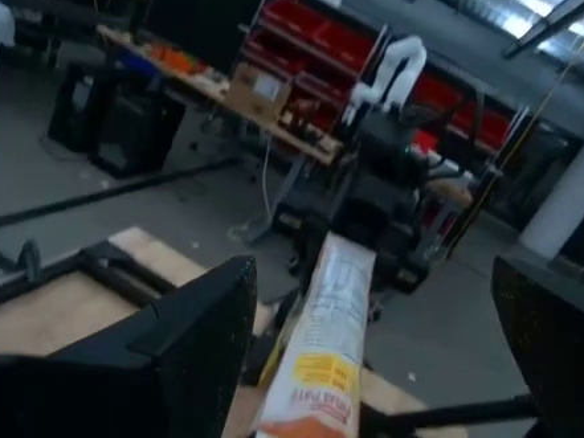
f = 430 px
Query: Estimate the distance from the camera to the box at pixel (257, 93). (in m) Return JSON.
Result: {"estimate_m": 2.73}
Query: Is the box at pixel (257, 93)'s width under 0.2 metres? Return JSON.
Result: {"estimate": false}
